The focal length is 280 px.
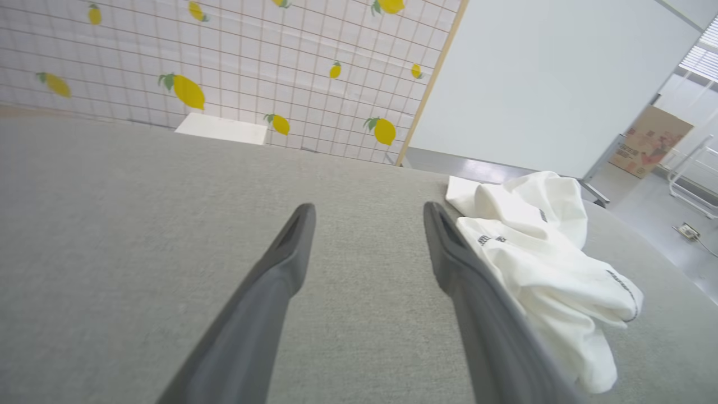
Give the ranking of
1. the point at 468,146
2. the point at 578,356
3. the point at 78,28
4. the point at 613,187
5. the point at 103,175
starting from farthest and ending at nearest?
1. the point at 613,187
2. the point at 468,146
3. the point at 78,28
4. the point at 103,175
5. the point at 578,356

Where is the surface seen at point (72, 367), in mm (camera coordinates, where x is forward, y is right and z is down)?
(141, -156, 97)

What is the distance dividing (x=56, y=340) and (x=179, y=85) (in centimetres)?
75.8

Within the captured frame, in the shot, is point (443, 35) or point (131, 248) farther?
point (443, 35)

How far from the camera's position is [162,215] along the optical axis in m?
0.235

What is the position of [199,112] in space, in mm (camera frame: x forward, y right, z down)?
(787, -446, -225)

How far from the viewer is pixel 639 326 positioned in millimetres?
284

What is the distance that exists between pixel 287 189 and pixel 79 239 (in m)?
0.174

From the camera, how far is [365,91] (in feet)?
2.664

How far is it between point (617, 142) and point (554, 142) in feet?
1.164

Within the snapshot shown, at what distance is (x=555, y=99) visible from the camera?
109.9 cm

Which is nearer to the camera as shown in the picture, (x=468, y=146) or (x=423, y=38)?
(x=423, y=38)

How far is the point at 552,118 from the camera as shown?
3.777 feet

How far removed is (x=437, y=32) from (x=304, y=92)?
1.300 ft

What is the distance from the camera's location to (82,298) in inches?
6.63

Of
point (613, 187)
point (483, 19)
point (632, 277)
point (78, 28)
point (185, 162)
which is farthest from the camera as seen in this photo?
point (613, 187)

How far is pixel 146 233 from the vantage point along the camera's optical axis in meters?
0.217

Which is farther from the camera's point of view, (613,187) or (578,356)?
(613,187)

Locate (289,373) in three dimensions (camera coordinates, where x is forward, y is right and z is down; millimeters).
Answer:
(168, -41, 113)

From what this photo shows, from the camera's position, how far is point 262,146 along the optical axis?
37.5 centimetres

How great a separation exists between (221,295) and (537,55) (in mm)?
1226

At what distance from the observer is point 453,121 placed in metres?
1.100

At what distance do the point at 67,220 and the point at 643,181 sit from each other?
3.072 m
